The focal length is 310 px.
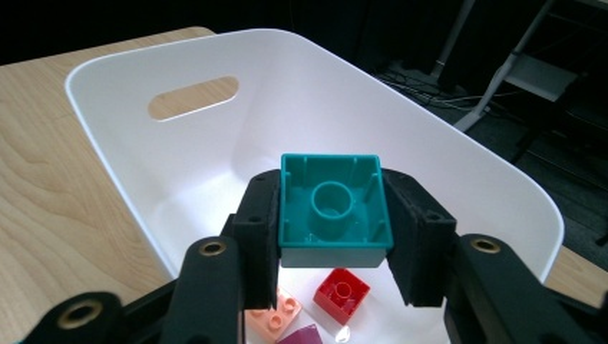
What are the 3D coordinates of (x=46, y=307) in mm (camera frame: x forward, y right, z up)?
(227, -189, -100)

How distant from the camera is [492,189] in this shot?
19.1 centimetres

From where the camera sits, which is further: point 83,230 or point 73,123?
point 73,123

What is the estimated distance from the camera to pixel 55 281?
0.789ft

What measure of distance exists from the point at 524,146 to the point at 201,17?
55.67 inches

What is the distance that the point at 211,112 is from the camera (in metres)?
0.28

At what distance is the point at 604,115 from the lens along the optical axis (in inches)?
43.45

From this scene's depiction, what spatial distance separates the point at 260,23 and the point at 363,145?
1.38m

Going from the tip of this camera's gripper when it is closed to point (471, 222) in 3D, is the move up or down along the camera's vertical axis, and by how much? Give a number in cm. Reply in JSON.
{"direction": "down", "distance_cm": 2.8}

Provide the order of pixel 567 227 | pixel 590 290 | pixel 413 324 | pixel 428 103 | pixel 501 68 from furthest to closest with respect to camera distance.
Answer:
pixel 428 103 > pixel 501 68 > pixel 567 227 > pixel 590 290 > pixel 413 324

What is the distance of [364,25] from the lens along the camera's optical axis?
1410 mm

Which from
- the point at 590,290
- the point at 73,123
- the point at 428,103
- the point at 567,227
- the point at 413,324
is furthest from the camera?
the point at 428,103

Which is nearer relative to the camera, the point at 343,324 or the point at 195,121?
the point at 343,324

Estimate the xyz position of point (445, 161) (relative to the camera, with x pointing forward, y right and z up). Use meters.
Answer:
(0.210, 0.096, 0.007)

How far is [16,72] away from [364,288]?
1.687 feet

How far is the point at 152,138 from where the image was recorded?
255 millimetres

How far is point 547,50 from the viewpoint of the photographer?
1.54 metres

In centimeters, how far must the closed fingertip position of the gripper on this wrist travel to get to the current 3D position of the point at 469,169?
13.1

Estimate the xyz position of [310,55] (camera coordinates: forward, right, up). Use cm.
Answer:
(26.3, 0.6, 9.9)

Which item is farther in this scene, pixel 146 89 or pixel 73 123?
pixel 73 123

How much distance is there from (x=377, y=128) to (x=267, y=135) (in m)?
0.13

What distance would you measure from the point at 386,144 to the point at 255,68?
0.14m

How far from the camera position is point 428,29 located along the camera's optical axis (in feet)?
6.04

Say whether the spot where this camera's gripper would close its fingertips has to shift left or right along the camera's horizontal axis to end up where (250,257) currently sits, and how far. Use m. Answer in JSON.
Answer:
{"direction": "left", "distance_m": 0.020}

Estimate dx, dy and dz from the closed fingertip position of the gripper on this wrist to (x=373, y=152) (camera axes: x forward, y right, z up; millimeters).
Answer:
(143, 48, 22)

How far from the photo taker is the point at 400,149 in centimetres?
23.4

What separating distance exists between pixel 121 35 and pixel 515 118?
193.9 centimetres
